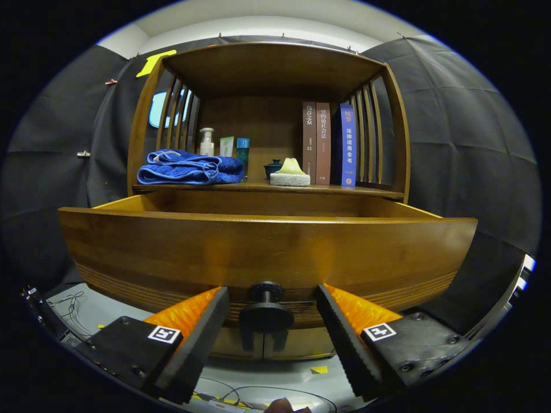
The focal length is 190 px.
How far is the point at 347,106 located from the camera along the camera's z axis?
434 millimetres

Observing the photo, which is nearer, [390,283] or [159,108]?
[390,283]

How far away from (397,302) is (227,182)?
0.34 metres

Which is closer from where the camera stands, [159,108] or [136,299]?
[136,299]

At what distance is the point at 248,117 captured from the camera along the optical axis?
606 millimetres

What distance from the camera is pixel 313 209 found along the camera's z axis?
40.3cm

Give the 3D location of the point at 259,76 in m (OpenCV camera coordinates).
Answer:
(-0.047, -0.453, 0.434)

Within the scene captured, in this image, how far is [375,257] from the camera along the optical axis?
0.454 feet

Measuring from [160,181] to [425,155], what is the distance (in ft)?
3.29

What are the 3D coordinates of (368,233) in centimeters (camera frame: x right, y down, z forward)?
(7.3, 2.4, 13.3)

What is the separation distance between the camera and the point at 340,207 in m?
0.41

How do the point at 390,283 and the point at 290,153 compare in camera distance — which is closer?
the point at 390,283

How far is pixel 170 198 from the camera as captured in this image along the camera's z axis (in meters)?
0.38

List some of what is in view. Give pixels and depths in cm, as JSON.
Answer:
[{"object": "round knob", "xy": [266, 312], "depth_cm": 10.7}, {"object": "desk", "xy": [256, 187], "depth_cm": 30.0}]

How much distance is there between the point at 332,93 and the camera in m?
0.52

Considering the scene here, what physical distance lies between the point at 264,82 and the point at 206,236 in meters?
0.60

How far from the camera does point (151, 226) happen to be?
0.408ft

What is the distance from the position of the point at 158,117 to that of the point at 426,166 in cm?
145.1
